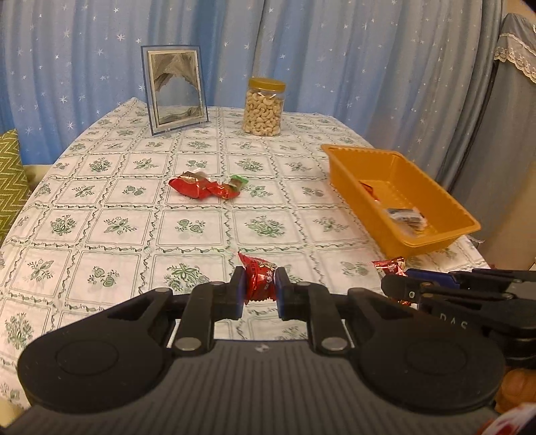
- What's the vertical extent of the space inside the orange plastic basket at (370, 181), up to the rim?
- 0.066 metres
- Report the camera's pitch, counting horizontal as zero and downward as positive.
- 39 degrees
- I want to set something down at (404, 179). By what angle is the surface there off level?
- 78 degrees
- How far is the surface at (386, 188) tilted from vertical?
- 88 degrees
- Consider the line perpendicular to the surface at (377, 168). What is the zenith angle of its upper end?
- 75 degrees
